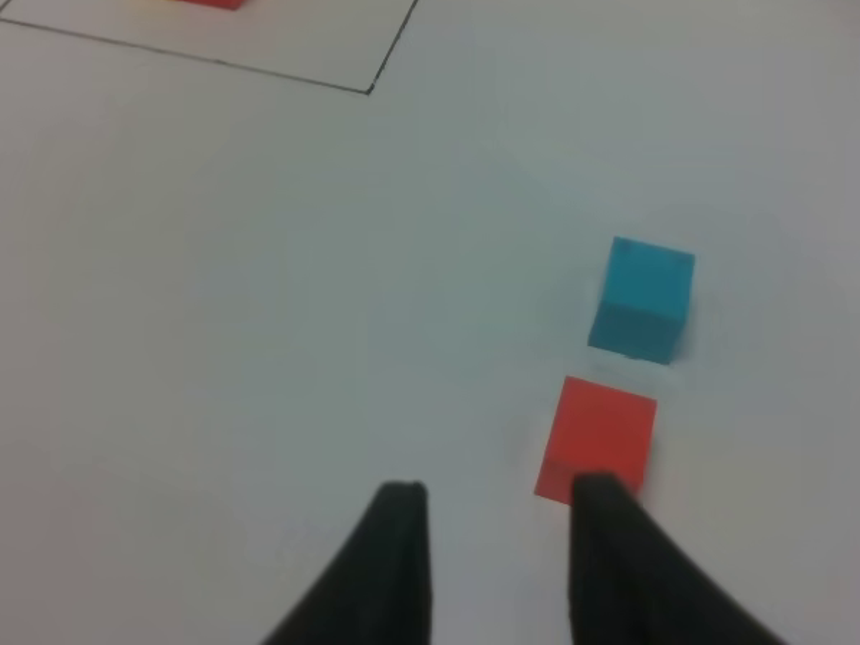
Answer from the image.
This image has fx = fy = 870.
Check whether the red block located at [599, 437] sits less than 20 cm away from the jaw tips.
no
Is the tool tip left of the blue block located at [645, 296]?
yes
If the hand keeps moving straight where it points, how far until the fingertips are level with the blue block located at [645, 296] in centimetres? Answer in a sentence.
The axial distance from the jaws to the blue block located at [645, 296] is 27.0 cm.
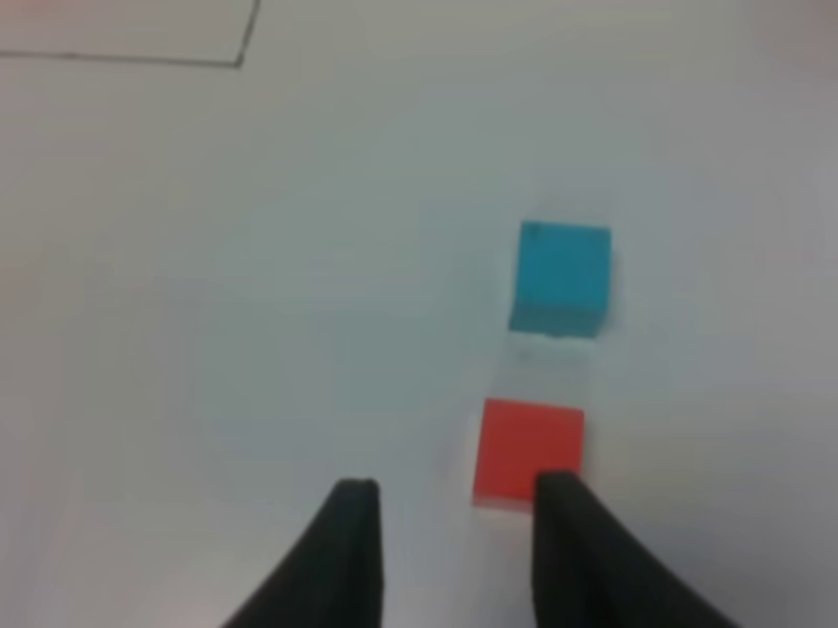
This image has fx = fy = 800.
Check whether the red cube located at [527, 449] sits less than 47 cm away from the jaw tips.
yes
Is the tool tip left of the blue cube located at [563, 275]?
yes
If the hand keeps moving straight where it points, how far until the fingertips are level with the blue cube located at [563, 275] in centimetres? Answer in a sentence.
The axial distance from the jaws to the blue cube located at [563, 275] is 21.5 cm.
